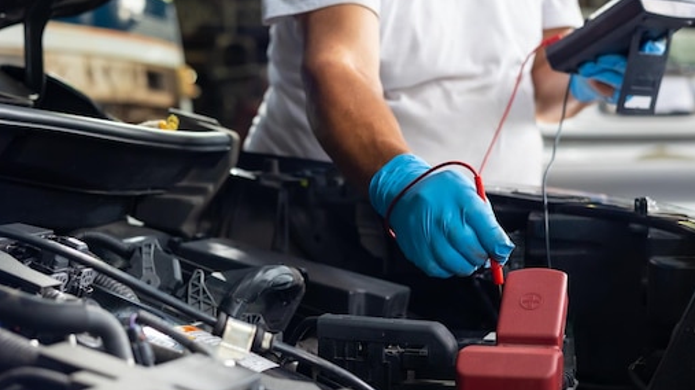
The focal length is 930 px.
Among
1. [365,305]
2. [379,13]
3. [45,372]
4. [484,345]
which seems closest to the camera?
[45,372]

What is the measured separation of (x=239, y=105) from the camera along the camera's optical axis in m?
6.76

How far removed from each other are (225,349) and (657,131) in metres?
2.82

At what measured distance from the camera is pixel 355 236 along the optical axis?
1639 mm

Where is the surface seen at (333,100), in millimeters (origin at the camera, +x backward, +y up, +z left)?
(-1553, 157, 23)

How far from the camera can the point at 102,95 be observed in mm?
4637

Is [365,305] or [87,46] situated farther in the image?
[87,46]

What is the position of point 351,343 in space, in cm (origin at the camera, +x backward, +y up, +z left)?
(-112, -18, 0)

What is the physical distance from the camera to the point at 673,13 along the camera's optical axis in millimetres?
1629

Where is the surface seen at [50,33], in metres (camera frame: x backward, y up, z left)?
(-4.31, 0.75, 1.39)

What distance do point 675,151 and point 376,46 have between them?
207 cm

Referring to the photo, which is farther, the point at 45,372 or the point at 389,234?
the point at 389,234

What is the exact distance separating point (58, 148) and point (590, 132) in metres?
2.55

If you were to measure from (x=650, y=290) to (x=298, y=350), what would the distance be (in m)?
0.57

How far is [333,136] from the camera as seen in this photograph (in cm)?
152

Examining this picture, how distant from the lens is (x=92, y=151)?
126 centimetres

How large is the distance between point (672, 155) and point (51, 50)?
9.02 feet

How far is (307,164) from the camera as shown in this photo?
5.65ft

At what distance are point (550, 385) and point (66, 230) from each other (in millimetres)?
755

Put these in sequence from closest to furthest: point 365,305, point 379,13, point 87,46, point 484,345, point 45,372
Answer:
point 45,372, point 484,345, point 365,305, point 379,13, point 87,46

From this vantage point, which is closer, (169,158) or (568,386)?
(568,386)

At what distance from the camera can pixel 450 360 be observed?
109 centimetres

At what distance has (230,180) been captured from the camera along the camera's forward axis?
5.66 feet
